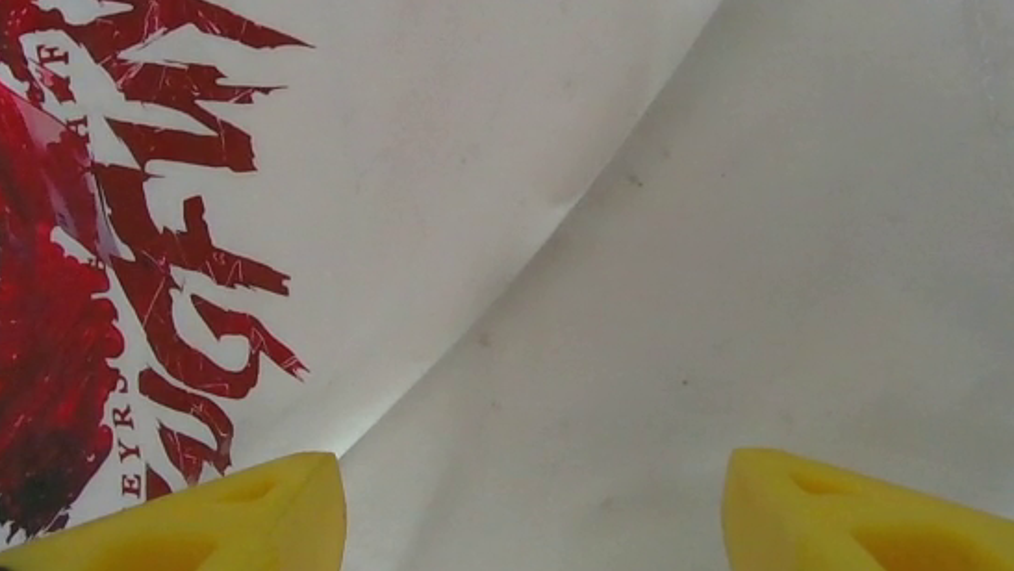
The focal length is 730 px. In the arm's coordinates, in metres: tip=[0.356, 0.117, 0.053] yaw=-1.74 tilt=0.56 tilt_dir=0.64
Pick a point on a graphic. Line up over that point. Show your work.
Graphic: pixel (49, 230)
Spot straight below the gripper: (624, 393)
Gap right in the image ≈ -0.160 m
Gap up in the image ≈ 0.023 m
Image right, in the arm's axes = (cos(yaw), sin(yaw)) = (cos(-1.74), sin(-1.74)) = (-0.168, -0.986)
Image up, in the arm's axes = (-sin(yaw), cos(yaw)) = (0.986, -0.168)
Move = gap right × image right + gap up × image up = -0.160 × (-0.168, -0.986) + 0.023 × (0.986, -0.168) = (0.050, 0.154) m
New position = tip + move = (0.356, 0.117) + (0.050, 0.154) = (0.406, 0.271) m
Length of the move = √(0.050² + 0.154²) = 0.162 m
Already lined up (within 0.02 m)? 0.162 ≥ 0.02, so no
